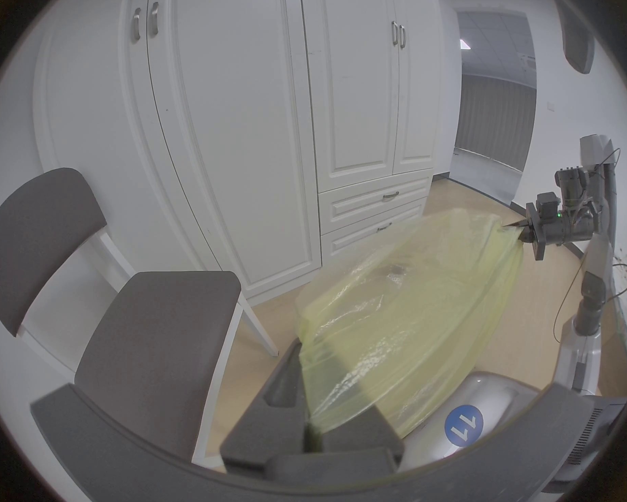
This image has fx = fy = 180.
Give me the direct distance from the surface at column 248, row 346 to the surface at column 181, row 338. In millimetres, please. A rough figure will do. 477
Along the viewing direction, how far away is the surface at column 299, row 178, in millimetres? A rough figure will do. 536
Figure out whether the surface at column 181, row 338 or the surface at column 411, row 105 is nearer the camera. surface at column 181, row 338
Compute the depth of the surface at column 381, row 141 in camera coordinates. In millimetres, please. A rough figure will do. 600
